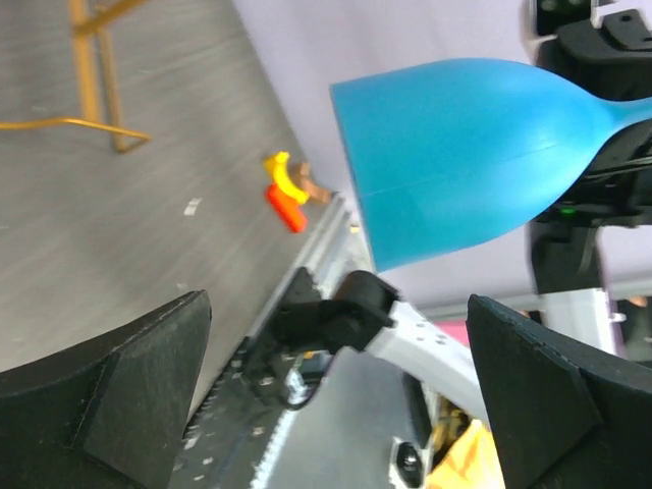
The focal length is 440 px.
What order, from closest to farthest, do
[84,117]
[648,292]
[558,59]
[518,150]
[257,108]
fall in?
[518,150], [558,59], [84,117], [257,108], [648,292]

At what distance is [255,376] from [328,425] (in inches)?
7.31

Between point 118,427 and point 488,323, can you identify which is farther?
point 488,323

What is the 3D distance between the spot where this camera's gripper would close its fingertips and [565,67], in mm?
233

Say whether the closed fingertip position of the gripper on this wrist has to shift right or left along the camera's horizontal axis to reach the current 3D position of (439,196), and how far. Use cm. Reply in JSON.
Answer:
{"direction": "right", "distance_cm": 3.7}

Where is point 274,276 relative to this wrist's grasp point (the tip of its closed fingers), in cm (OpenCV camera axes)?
(-7.1, 2.4, 44.0)

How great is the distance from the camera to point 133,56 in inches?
17.85

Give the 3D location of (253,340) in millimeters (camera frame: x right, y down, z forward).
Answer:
(-84, 112, 517)

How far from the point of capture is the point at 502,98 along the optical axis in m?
0.149

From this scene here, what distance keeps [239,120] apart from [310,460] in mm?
457

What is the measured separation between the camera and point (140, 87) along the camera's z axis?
45.2cm

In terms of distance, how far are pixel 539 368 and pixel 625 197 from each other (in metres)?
0.327

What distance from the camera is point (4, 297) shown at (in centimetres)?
31.0

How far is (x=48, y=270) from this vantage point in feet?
1.111

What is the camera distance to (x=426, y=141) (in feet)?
0.483

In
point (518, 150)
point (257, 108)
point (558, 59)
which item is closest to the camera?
point (518, 150)

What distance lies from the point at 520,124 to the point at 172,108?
1.398ft

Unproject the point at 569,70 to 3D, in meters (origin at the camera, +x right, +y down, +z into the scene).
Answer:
(0.153, -0.109, 0.268)

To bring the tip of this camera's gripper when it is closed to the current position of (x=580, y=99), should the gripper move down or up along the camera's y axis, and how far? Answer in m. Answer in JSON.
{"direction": "up", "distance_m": 0.073}

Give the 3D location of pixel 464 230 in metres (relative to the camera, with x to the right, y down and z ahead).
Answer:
(0.052, -0.005, 0.163)

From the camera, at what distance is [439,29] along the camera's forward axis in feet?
1.957

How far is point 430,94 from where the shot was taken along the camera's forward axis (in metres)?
0.151

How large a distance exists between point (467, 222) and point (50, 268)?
0.318 m

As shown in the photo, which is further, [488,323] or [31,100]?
[31,100]

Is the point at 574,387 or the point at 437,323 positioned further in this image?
the point at 437,323

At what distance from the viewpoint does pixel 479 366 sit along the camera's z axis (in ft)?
0.437
